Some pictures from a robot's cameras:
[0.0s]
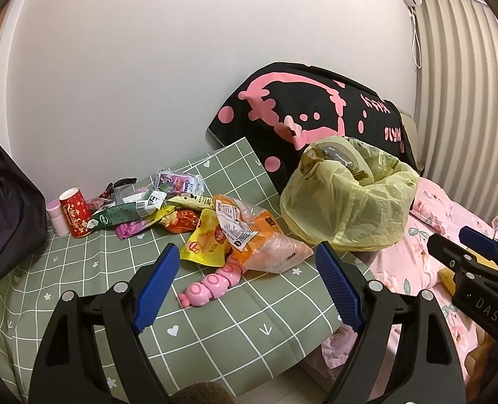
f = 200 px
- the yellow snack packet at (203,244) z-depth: 29.2 centimeters
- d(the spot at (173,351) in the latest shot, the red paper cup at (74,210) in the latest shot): 30.7 centimeters
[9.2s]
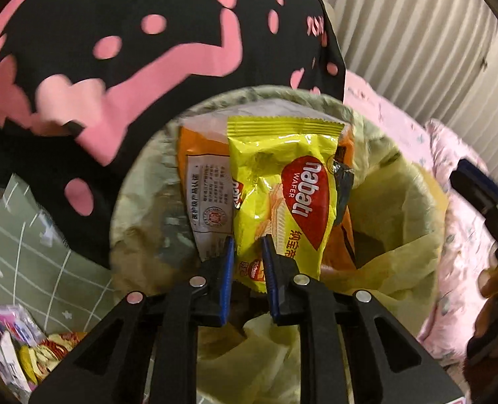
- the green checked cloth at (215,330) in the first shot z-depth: 19.6 centimeters
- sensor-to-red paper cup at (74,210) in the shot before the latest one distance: 27.8 centimeters
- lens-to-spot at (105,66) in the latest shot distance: 8.9 centimeters
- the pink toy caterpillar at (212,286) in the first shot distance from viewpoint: 22.9 centimeters
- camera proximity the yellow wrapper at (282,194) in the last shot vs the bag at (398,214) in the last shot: The yellow wrapper
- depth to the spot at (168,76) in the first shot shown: 35.2 centimeters
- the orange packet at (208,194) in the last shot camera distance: 11.4 centimeters
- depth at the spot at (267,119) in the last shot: 9.4 centimeters
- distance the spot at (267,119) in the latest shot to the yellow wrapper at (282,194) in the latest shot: 4.6 centimeters
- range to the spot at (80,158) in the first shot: 31.9 centimeters
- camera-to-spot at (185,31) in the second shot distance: 12.3 centimeters
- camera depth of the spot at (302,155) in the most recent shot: 10.7 centimeters
